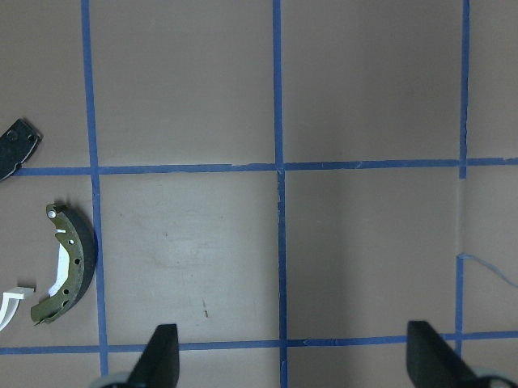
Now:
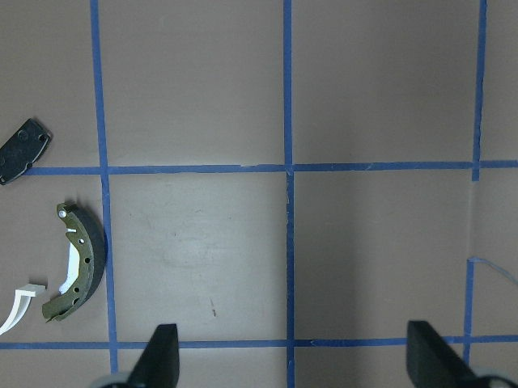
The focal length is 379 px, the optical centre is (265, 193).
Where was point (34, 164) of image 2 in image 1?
[23, 164]
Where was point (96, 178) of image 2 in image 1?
[86, 178]
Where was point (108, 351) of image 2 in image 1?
[98, 354]
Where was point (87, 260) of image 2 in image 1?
[77, 261]
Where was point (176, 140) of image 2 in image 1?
[167, 139]
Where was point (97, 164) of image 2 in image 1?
[87, 164]
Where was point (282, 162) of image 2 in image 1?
[273, 161]
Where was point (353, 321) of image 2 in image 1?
[345, 320]
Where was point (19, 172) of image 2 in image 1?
[7, 173]
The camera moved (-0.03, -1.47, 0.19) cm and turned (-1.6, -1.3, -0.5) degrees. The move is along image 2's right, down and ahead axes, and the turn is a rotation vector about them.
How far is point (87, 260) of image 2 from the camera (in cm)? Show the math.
In image 1: (77, 261)
Lens distortion: small
Without the rotation = (77, 261) rotated by (1.6, 1.3, 0.5) degrees = (88, 248)
Parallax in y = 248 - 260 = -12 px
Pixels from centre = 248 - 193 = 55 px
Depth = (focal length × move down - pixels from centre × move ahead) / parallax = (379 × (-1.47) - 55 × 0.19) / (-12) = (-557.13 - 10.45) / (-12) = -567.58 / (-12) = 47.3 cm
